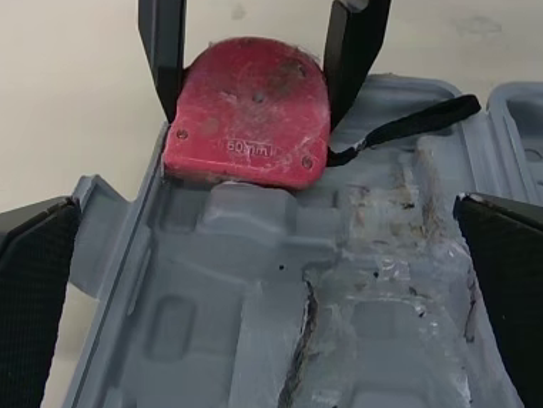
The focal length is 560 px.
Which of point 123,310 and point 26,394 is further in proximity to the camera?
point 123,310

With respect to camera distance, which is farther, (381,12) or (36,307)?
(381,12)

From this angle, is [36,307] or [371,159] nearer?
[36,307]

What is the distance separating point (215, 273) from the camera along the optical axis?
0.189 metres

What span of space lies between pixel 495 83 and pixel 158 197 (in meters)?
0.171

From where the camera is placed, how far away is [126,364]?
16.8 cm

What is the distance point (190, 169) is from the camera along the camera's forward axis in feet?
0.658

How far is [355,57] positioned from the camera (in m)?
0.199

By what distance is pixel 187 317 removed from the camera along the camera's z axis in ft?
0.589

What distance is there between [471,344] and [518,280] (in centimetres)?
9.3

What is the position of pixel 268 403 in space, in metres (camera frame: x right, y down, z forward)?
(-0.001, 0.053, 0.154)

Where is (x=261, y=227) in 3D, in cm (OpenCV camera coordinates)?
(-0.4, 0.8, 19.6)

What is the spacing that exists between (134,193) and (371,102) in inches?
4.20

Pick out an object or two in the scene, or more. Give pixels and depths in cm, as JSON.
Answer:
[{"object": "red tape measure", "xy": [248, 121], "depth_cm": 20.2}]

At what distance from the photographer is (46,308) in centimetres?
8.3

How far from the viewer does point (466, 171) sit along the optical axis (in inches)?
8.27

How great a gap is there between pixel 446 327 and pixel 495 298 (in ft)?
0.284

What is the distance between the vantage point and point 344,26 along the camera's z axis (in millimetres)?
194
